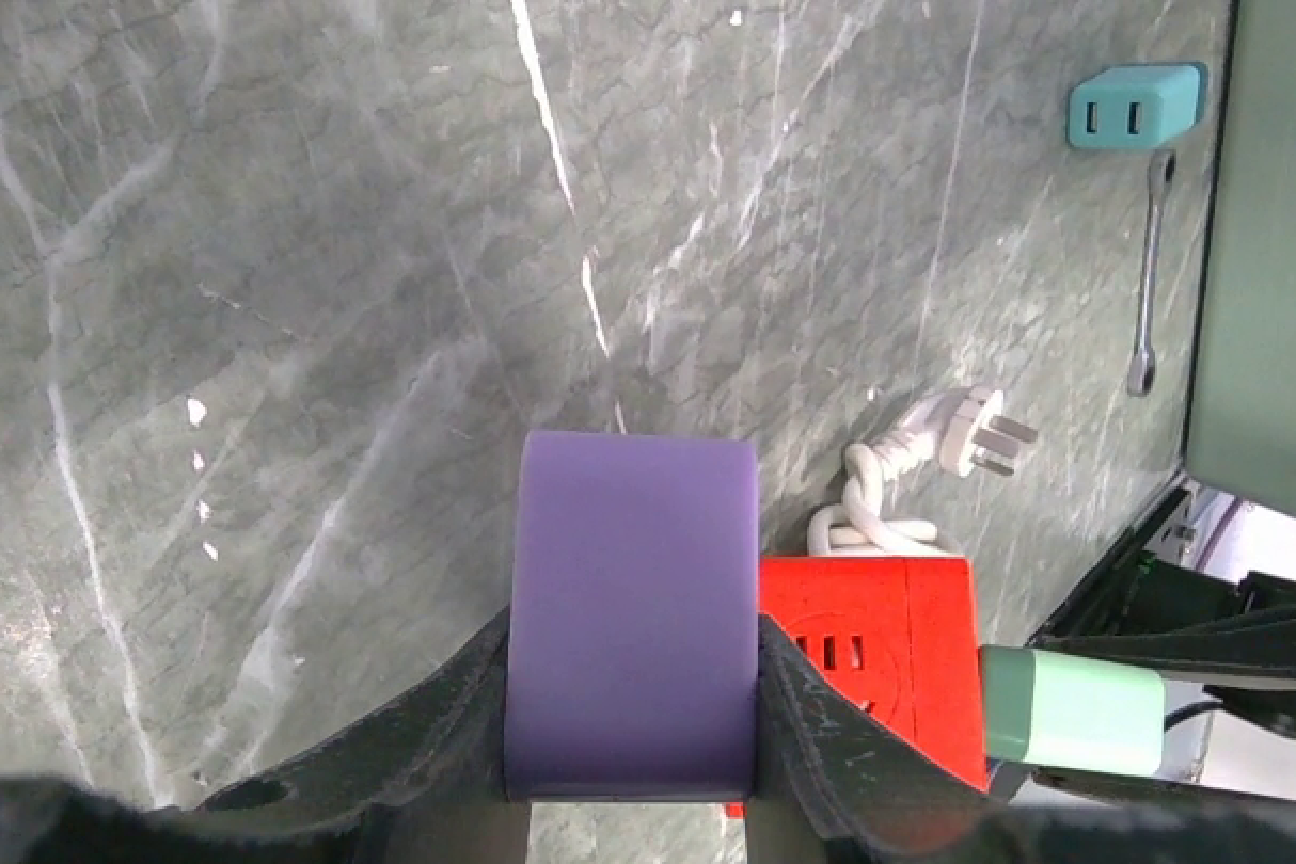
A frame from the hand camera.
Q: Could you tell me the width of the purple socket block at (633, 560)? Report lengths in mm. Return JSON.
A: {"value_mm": 32}
